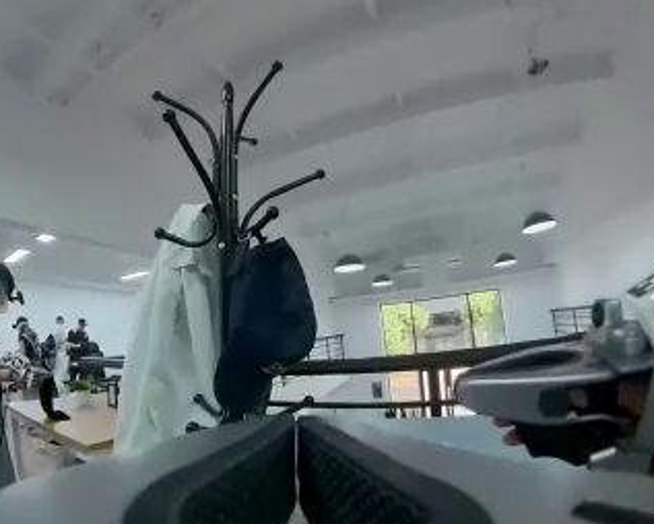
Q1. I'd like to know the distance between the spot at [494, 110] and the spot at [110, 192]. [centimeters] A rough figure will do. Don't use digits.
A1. Four hundred fifty-nine centimetres

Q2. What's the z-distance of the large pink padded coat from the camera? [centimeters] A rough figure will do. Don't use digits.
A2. Not in this picture

